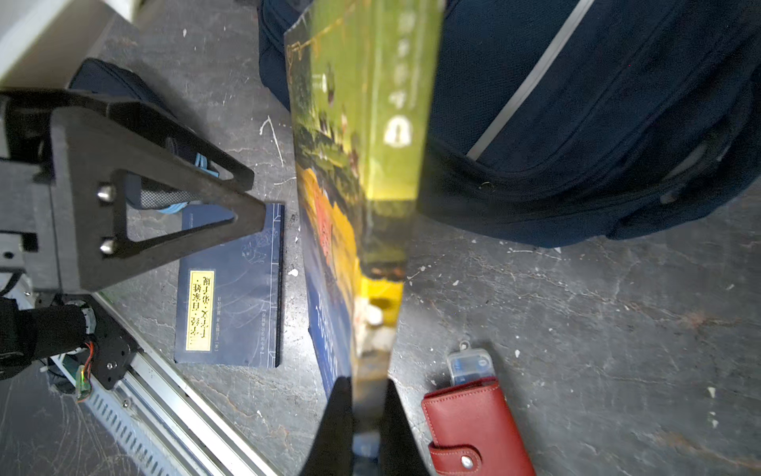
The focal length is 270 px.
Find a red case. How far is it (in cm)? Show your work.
Position in the image: (469, 417)
Opposite edges: (428, 448), (515, 425)
Apparent span = √((515 - 428)² + (448 - 425)²) = 90 px
True span ≈ 8.3 cm
Distance from the camera = focal length × true span / apparent span = 270 × 8.3 / 90 = 24.9 cm
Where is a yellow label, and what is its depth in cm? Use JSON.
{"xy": [202, 278], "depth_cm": 33.0}
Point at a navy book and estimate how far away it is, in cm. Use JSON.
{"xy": [228, 283], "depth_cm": 32.4}
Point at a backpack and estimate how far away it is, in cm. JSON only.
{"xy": [595, 123], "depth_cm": 20.0}
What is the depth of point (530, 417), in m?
0.261
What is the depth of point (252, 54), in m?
0.360
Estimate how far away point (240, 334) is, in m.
0.317
